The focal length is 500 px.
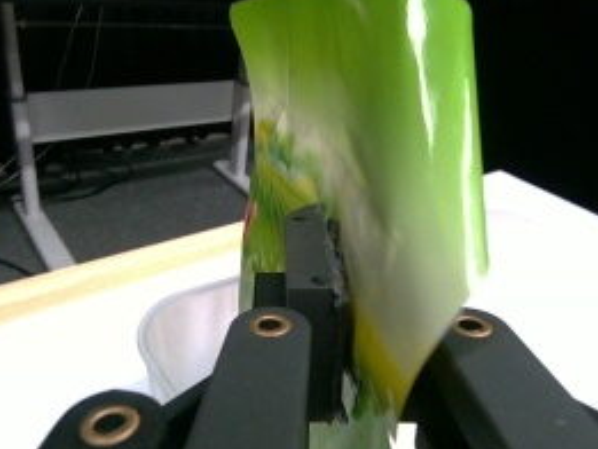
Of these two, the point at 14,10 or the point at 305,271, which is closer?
the point at 305,271

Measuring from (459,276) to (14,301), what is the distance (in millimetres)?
314

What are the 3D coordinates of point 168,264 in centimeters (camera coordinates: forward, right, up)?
(36.7, -9.6, -2.9)

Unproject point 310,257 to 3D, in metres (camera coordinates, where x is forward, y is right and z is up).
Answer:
(0.090, 0.002, -0.006)

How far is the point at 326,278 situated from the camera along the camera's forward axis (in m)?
0.084

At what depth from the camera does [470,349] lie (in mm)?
68

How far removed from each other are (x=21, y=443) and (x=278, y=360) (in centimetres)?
21.5

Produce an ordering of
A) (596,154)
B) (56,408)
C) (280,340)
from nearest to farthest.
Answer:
(280,340)
(56,408)
(596,154)

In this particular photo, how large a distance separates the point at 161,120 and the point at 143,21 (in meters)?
0.329

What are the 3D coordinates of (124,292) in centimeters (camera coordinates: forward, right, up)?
(32.1, -11.3, -4.4)

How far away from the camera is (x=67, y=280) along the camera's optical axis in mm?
337

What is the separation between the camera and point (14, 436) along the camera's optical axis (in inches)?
8.87

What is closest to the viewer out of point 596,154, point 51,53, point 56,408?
point 56,408

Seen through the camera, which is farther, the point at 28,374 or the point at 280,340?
the point at 28,374

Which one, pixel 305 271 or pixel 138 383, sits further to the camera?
pixel 138 383

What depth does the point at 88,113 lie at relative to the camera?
5.008 ft

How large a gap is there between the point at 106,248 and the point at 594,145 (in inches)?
53.30

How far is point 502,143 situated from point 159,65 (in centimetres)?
117.5

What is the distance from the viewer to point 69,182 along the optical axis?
1746 millimetres

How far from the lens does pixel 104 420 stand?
0.187 feet

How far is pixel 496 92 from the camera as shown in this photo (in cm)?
143.0

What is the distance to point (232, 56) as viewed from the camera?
186.8 centimetres

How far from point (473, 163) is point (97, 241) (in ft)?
5.068
